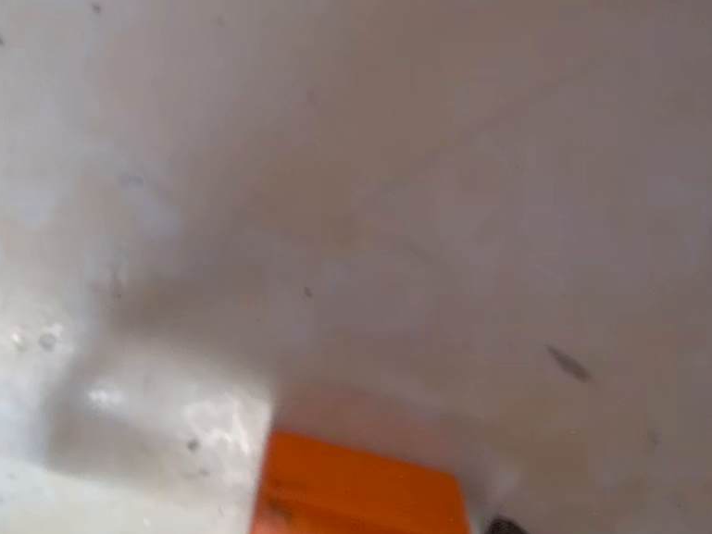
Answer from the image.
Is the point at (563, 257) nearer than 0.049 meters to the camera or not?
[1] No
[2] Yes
[1]
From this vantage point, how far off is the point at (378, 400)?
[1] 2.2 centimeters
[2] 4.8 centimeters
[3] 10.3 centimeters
[3]
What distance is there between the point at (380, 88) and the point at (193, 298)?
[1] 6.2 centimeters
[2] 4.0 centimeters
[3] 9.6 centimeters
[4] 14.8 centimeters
[2]
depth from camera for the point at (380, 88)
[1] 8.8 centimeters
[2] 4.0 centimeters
[1]
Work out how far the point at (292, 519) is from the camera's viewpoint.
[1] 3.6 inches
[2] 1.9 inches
[1]
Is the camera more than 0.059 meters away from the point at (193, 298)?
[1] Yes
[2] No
[1]
